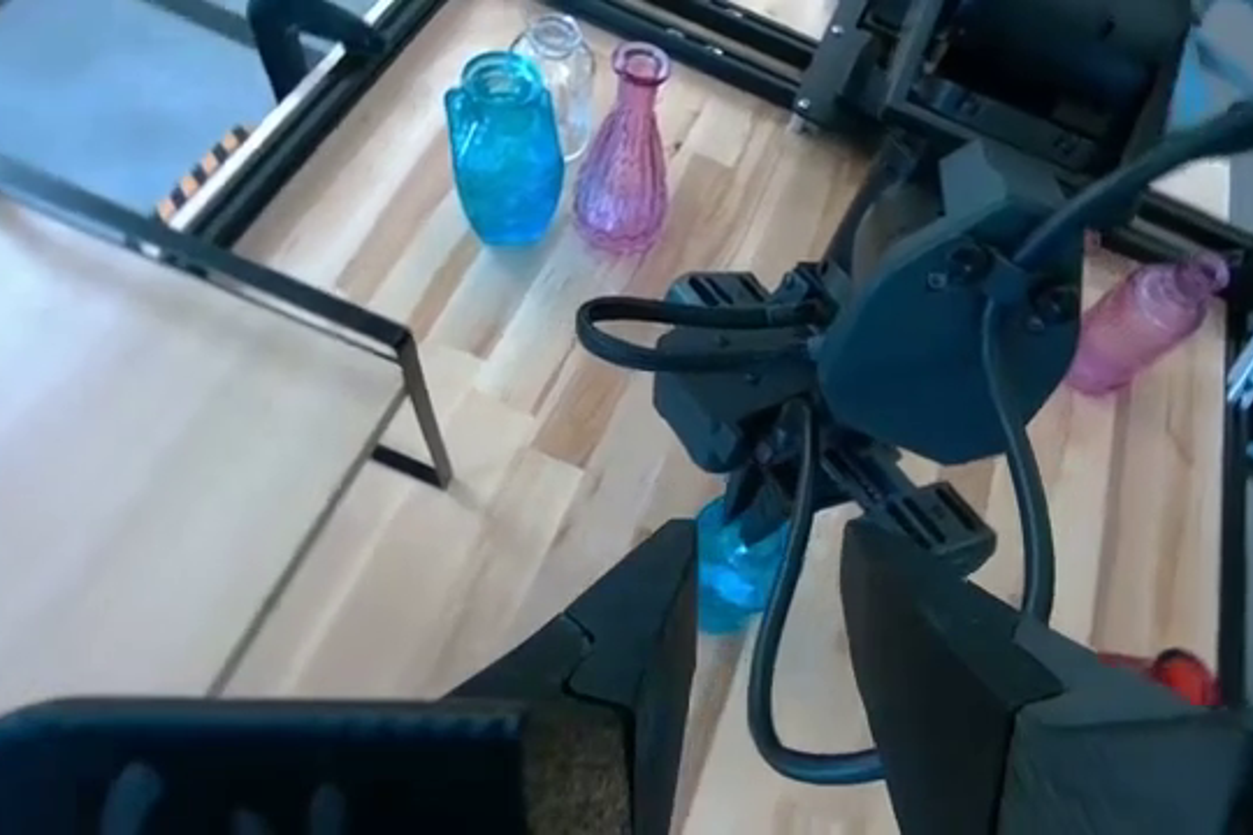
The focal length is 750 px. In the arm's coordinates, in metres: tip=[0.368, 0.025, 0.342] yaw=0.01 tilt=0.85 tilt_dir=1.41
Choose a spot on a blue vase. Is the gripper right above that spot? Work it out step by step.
Blue vase: pixel (500, 105)
Where the gripper would land: (616, 750)
Offset right in the picture ~ -0.099 m
Offset up in the picture ~ 0.343 m
Picture right, in the arm's axes = (cos(yaw), sin(yaw)) = (cos(0.01), sin(0.01)) = (1.000, 0.010)
Picture up, in the arm's axes = (-sin(yaw), cos(yaw)) = (-0.010, 1.000)
Move = offset right * picture right + offset up * picture up = -0.099 * (1.000, 0.010) + 0.343 * (-0.010, 1.000) = (-0.102, 0.342) m
Goal = tip + move = (0.368, 0.025) + (-0.102, 0.342) = (0.266, 0.367) m
Length of the move = sqrt((-0.102)**2 + 0.342**2) = 0.357 m
Lined up (within 0.02 m)? 0.357 >= 0.02, so no
